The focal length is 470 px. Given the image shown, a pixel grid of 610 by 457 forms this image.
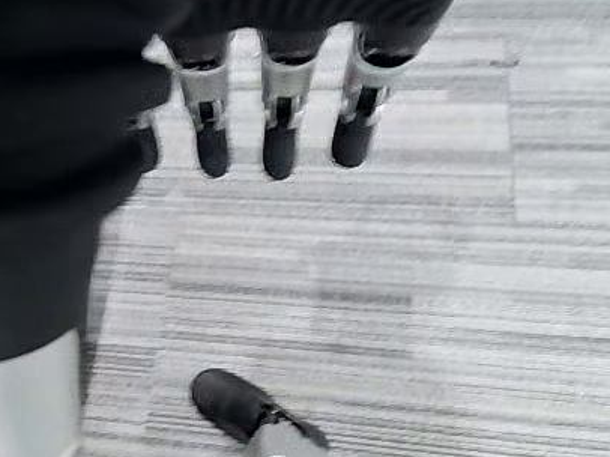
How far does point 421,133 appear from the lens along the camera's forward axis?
0.709 m

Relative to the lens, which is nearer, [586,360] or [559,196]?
[586,360]

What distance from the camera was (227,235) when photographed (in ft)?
2.108

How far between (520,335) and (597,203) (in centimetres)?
20.6

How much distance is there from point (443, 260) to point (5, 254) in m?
0.623

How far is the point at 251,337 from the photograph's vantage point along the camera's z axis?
23.34 inches

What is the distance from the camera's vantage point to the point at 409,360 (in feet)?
1.939

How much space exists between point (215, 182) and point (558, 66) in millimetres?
506

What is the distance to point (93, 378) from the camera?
56.9cm

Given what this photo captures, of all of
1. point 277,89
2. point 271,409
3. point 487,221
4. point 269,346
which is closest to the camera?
point 277,89

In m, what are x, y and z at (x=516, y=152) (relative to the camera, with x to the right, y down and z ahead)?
(0.279, -0.098, 0.700)

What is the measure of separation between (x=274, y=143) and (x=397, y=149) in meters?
0.524

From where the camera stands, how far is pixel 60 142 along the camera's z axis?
0.193ft

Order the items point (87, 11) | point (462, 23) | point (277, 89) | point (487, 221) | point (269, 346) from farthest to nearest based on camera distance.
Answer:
point (462, 23), point (487, 221), point (269, 346), point (277, 89), point (87, 11)

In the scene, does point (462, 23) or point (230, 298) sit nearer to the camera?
point (230, 298)

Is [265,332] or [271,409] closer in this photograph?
[271,409]

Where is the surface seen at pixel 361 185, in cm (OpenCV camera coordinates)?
(7.5, -5.7, 67.7)

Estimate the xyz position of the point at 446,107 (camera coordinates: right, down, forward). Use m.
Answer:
(0.195, -0.166, 0.724)

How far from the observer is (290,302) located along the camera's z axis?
2.006 ft

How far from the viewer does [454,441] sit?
55.9 cm

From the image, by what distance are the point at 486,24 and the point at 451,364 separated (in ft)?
1.640

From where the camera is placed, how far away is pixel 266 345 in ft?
1.934

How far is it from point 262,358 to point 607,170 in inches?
20.20
